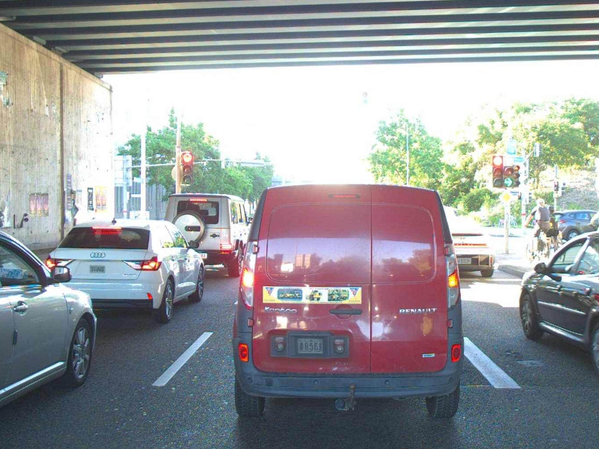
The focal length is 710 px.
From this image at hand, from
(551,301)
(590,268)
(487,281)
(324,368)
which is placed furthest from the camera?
(487,281)

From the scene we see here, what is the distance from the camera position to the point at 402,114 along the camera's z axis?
74.6 m

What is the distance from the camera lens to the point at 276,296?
5087 mm

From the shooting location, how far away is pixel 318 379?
5010 mm

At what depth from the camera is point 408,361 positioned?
5.00 m

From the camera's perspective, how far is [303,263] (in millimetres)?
5079

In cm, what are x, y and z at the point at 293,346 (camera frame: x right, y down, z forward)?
(-4, 83, 509)

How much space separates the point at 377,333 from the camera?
502cm

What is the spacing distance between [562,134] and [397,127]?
649 inches

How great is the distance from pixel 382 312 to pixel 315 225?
0.76 m

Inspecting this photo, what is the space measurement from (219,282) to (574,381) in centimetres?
1059

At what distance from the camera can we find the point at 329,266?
5058 mm

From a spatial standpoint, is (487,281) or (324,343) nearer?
(324,343)

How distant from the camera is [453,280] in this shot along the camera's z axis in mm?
5072

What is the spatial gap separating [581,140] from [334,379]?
2776 inches

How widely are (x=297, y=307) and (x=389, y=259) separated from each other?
2.39 ft

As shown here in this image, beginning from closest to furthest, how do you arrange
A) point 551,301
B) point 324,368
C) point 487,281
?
point 324,368 < point 551,301 < point 487,281

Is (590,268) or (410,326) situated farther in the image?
(590,268)

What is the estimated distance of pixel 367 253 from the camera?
5.06m

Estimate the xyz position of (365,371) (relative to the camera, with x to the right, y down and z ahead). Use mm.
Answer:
(464, 985, 4983)

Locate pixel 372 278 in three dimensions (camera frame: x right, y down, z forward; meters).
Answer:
(0.52, 0.36, 5.03)

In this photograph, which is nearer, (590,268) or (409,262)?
(409,262)

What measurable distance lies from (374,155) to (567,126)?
19358 millimetres
